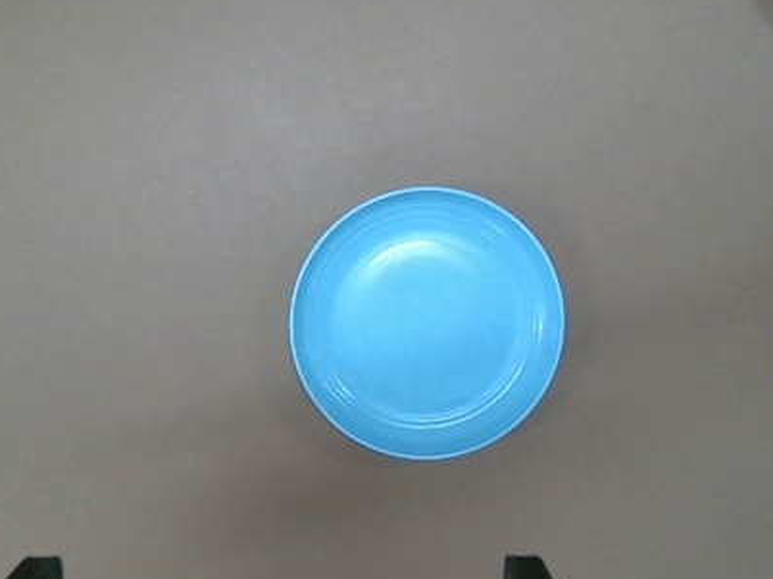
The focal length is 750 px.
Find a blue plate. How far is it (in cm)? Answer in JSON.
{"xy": [427, 320], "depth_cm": 55.1}
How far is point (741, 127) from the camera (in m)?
0.542
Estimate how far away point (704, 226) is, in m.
0.549
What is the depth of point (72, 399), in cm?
56.7
